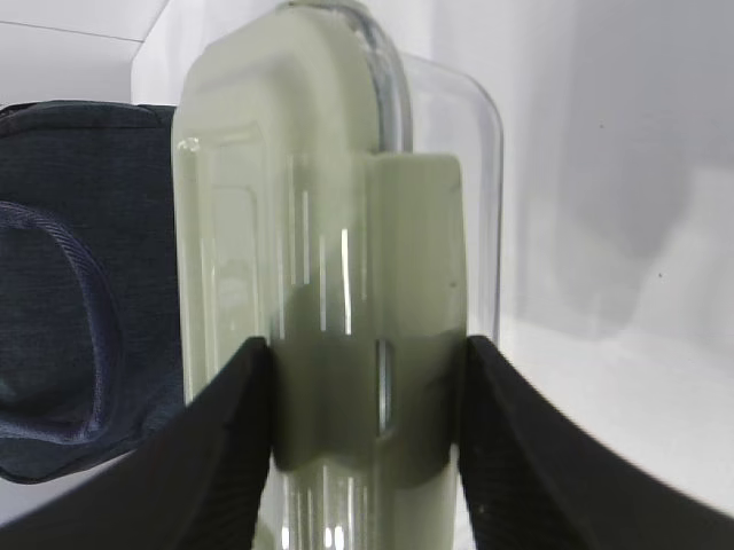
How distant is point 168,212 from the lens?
1.071 feet

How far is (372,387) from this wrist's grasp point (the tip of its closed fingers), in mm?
26

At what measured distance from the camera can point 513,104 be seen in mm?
207

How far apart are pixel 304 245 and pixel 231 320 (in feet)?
0.153

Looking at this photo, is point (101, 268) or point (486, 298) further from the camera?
point (101, 268)

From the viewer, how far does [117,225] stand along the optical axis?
307 mm

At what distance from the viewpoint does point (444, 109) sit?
0.668ft

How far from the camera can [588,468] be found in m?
0.072

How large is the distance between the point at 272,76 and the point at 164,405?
0.290 metres

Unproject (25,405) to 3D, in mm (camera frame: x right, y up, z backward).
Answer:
(-180, -79, -297)

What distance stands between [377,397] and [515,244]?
0.128 metres

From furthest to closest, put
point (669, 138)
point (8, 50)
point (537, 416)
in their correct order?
point (8, 50), point (669, 138), point (537, 416)

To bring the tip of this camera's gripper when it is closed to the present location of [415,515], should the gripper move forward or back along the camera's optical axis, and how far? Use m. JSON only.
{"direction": "back", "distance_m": 0.021}

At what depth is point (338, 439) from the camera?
0.329ft

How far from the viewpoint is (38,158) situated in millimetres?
287

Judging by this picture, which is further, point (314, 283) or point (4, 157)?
point (4, 157)

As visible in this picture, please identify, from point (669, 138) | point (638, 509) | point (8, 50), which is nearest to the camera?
point (638, 509)

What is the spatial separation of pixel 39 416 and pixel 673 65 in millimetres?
323

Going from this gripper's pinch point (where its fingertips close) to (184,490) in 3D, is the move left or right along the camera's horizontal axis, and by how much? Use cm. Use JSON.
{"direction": "left", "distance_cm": 2.1}

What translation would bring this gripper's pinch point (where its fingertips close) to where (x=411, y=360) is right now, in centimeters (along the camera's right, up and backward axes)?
(0.8, 0.7, 2.5)

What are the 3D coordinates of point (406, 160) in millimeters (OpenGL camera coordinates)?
(6, 15, -92)

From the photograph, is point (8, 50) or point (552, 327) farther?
point (8, 50)

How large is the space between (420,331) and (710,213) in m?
0.100

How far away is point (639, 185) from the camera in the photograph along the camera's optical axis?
0.546 ft

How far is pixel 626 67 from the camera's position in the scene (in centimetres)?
16.8

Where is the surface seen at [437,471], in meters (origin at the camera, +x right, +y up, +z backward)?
(0.012, -0.039, -0.102)

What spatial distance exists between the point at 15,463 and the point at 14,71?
2.625ft
